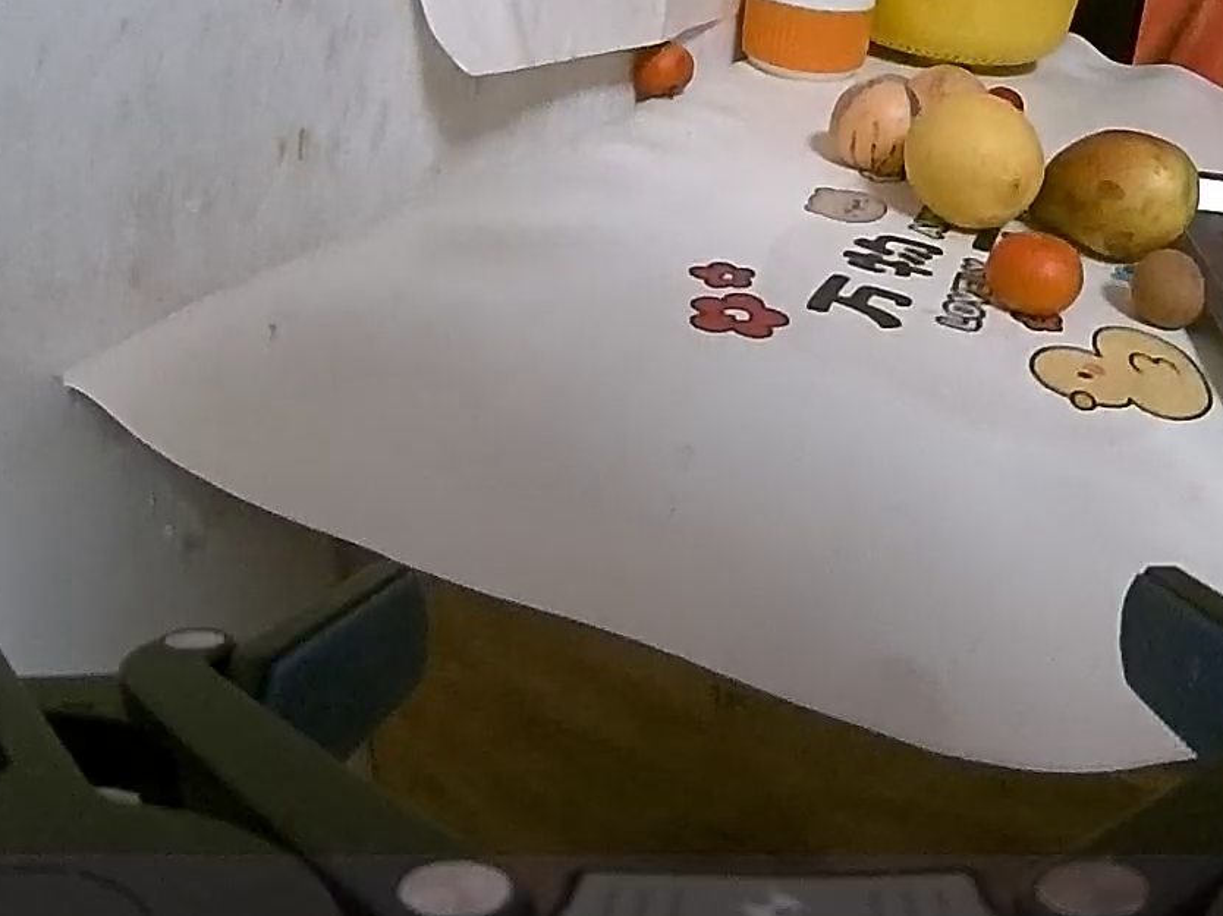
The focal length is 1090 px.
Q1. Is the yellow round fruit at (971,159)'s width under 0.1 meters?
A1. yes

